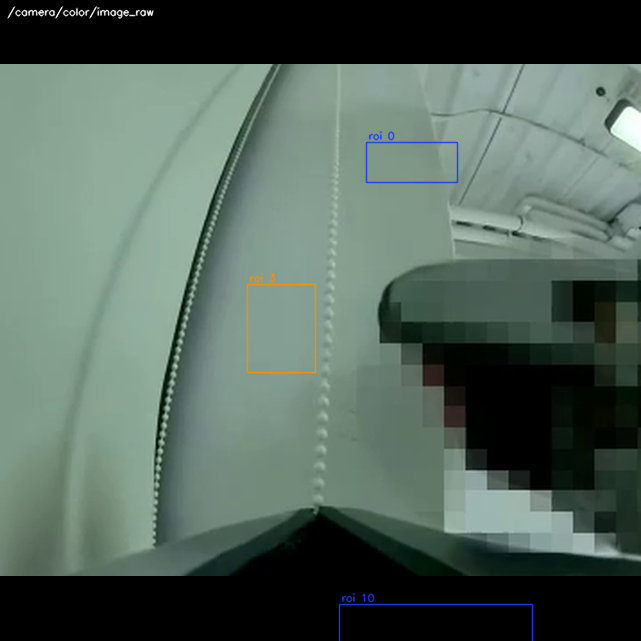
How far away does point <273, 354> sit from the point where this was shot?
204 mm
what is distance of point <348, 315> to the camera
211 mm
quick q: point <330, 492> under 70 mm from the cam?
nope
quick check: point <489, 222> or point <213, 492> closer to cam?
point <213, 492>
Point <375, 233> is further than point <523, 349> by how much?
158 mm
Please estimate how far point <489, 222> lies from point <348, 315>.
1676 mm
